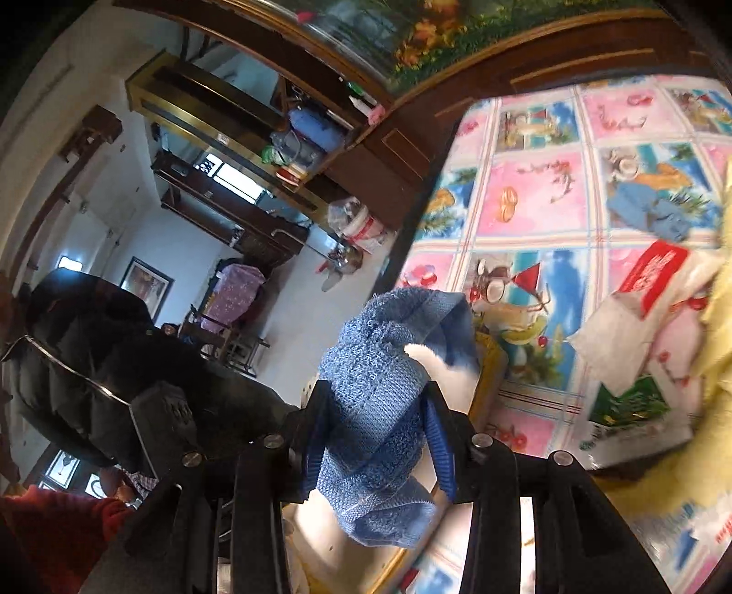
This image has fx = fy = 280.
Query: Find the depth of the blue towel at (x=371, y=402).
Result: 11.2 cm, roughly.
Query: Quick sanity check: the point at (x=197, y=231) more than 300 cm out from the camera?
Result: Yes.
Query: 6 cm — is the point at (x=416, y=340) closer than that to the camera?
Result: No.
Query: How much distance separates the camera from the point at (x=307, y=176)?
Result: I'd estimate 162.6 cm.
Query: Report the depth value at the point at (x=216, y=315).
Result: About 296.1 cm.
